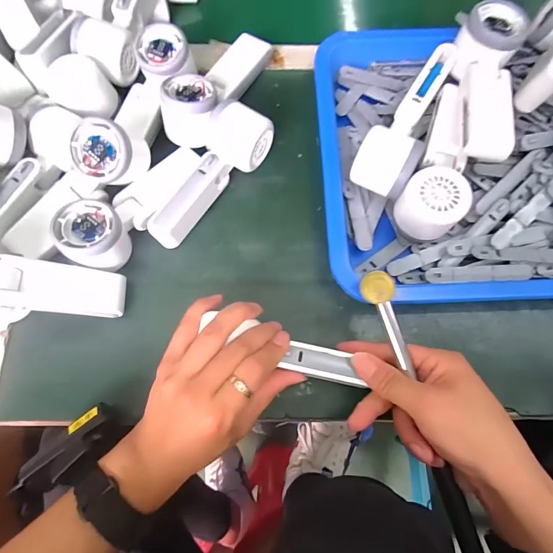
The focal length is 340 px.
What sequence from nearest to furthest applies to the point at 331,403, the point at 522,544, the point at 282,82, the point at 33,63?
the point at 522,544 → the point at 331,403 → the point at 33,63 → the point at 282,82

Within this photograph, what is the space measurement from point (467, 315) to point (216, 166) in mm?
288

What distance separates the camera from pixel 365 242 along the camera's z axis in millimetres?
339

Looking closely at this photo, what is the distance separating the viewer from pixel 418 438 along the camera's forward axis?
0.250 meters

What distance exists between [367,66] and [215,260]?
298 mm

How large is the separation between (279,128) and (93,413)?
350 millimetres

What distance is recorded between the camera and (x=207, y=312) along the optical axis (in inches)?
11.35

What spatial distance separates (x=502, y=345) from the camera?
334 millimetres

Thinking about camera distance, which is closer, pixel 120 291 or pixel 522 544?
pixel 522 544

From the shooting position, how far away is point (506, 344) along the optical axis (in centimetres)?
33.5

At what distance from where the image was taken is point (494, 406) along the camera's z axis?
244mm

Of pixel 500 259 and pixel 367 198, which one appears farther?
pixel 367 198

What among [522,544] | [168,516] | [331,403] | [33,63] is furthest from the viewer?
[168,516]

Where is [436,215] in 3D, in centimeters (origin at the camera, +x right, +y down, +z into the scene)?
(14.1, -5.4, 30.1)

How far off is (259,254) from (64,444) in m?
0.233

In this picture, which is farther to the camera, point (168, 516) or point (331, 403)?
point (168, 516)

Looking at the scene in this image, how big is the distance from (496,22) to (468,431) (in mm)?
380

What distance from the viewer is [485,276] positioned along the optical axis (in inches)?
12.59

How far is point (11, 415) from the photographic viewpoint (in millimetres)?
317

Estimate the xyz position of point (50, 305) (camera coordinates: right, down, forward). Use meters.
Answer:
(-0.194, 0.025, 0.292)

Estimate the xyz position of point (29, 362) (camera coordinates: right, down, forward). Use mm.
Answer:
(-238, 83, 329)

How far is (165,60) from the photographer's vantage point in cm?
37.0

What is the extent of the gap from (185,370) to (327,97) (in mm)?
312
